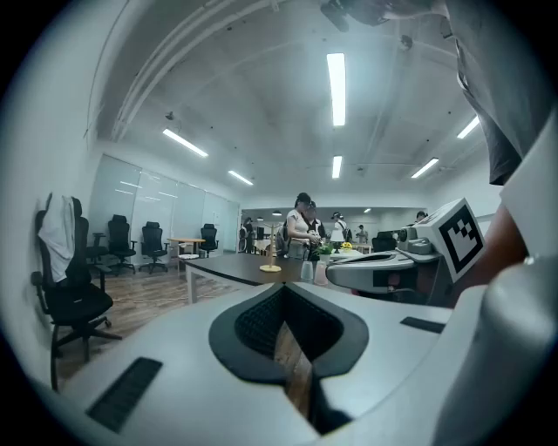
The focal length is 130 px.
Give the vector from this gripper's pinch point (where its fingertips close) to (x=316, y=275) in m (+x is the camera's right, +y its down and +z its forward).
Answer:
(0.220, 0.294, 0.655)

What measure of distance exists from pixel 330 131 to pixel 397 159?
238.4cm

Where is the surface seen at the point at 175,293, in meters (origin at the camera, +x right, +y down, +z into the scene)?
(-1.645, 1.158, 1.588)

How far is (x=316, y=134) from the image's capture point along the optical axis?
3072 mm

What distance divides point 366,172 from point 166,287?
628.3 cm

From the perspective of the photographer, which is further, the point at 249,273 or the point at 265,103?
the point at 265,103

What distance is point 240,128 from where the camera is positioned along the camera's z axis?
9.839 feet

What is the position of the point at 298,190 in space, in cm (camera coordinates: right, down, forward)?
(75.0, -120.9, 526.0)

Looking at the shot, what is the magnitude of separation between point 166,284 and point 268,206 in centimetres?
448.4

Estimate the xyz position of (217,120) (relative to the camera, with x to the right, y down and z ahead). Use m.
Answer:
(-1.576, -2.503, 2.659)

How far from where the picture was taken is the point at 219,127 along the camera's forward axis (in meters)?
2.918

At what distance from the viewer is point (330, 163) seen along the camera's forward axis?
433.3 centimetres

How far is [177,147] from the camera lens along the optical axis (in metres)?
2.971

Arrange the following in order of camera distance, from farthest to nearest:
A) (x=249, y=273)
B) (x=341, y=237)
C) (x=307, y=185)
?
(x=307, y=185) → (x=341, y=237) → (x=249, y=273)

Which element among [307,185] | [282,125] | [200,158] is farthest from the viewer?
[307,185]

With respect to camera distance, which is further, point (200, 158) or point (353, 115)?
point (200, 158)

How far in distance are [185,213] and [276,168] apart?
3.703 meters

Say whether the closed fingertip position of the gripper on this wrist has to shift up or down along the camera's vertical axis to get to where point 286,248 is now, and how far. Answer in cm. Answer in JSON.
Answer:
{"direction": "down", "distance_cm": 29.7}

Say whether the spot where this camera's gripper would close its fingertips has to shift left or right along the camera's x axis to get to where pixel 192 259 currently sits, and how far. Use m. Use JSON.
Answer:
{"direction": "left", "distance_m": 1.784}

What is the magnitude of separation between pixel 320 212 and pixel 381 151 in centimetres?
308.4

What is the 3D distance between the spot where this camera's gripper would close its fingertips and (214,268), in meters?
0.956

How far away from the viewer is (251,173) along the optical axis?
5289mm

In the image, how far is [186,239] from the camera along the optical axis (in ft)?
9.868

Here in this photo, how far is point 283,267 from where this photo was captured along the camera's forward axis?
3.308ft

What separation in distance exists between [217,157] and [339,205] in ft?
15.707

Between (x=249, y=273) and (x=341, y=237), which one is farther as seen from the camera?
(x=341, y=237)

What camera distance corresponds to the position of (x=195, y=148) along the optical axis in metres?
2.469
